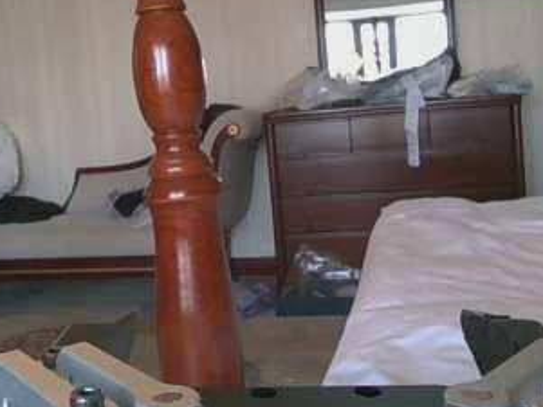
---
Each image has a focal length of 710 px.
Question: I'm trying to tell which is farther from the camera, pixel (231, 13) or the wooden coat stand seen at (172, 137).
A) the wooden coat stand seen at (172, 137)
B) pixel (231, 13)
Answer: B) pixel (231, 13)

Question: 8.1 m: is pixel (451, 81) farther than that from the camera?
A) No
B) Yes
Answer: A) No

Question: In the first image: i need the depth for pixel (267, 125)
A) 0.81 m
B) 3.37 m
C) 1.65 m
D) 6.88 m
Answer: B) 3.37 m

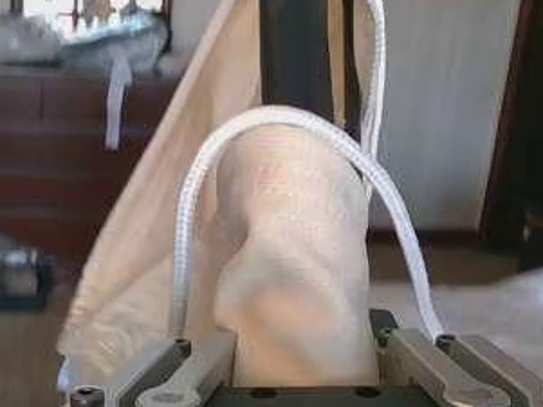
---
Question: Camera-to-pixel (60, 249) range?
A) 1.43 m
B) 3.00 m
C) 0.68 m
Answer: B) 3.00 m

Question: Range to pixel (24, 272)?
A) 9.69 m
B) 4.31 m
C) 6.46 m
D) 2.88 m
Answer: D) 2.88 m

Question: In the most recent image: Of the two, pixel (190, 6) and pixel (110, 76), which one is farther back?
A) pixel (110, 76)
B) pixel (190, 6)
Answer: B) pixel (190, 6)

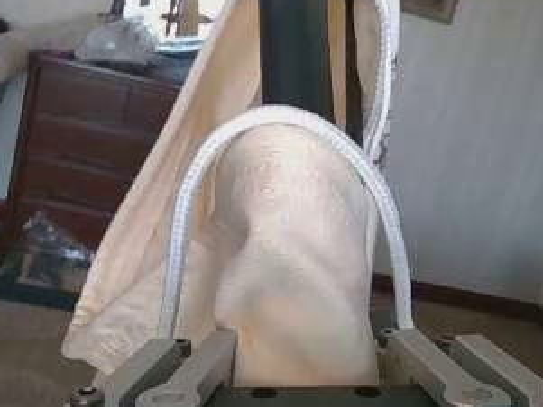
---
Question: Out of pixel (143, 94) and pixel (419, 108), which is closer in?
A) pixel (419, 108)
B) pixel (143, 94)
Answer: B) pixel (143, 94)

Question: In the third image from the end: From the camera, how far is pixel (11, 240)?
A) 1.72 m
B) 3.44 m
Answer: B) 3.44 m

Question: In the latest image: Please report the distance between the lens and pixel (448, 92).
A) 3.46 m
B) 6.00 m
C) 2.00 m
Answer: A) 3.46 m

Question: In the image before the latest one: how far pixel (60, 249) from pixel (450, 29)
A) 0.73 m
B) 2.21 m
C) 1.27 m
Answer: B) 2.21 m

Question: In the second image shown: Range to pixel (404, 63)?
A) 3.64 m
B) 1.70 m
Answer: A) 3.64 m

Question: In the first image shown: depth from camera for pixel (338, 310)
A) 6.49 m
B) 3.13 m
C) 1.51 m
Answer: B) 3.13 m

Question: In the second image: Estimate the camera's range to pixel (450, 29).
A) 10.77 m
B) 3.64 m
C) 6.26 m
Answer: B) 3.64 m

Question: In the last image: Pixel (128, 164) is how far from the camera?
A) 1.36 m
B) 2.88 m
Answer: B) 2.88 m

